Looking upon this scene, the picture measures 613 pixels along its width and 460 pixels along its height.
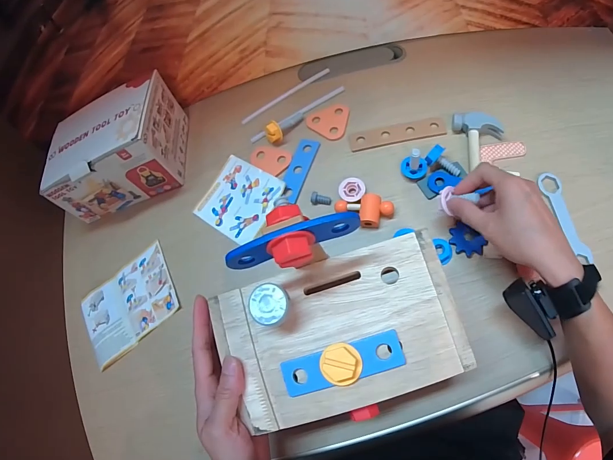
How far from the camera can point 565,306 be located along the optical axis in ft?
0.85

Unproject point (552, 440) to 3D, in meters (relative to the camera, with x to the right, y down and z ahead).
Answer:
(0.571, 0.520, 0.588)

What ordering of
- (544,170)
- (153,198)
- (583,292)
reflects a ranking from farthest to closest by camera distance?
1. (153,198)
2. (544,170)
3. (583,292)

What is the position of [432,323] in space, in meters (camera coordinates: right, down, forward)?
(0.099, 0.075, 0.261)

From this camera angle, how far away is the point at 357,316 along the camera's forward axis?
276mm

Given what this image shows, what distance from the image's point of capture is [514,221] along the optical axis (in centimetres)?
28.0

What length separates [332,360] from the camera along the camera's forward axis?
0.25 metres

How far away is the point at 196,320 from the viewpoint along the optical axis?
0.991ft

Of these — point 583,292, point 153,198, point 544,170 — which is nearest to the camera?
point 583,292

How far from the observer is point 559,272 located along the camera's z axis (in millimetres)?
254

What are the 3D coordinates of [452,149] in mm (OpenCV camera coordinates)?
(194, -114, 444)

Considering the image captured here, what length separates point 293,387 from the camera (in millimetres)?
264

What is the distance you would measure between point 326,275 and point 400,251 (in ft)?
0.21

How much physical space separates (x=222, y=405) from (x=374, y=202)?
11.25 inches

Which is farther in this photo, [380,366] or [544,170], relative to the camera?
[544,170]

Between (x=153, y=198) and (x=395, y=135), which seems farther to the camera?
(x=153, y=198)

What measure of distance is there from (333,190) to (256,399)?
0.27 metres

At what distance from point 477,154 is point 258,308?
0.33m

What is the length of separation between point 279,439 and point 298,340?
176mm

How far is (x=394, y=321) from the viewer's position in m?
0.27

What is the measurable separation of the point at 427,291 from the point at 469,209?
0.370 ft

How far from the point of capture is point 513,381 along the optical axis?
1.077ft
